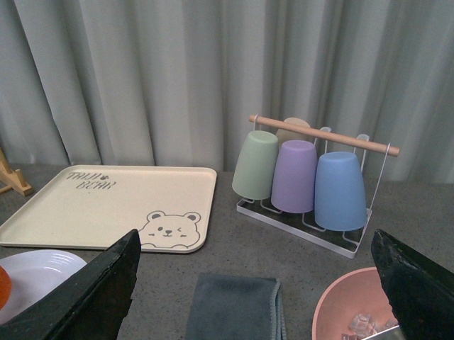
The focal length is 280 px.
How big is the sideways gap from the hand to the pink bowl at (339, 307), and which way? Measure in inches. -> Looks like 4.5 inches to the right.
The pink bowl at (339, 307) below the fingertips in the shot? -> Yes.
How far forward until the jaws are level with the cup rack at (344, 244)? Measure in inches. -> 10.6 inches or so.
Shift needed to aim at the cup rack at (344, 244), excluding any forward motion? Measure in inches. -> It needs 7.3 inches to the right and 10.5 inches down.
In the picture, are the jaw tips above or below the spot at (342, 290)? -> The jaw tips appear above the spot at (342, 290) in the picture.
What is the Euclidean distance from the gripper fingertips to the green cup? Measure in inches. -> 15.1 inches.
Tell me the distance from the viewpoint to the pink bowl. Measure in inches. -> It's about 12.0 inches away.
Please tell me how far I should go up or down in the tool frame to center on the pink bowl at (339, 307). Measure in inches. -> The up/down offset of the pink bowl at (339, 307) from the tool axis, in the gripper frame, is 8.3 inches down.
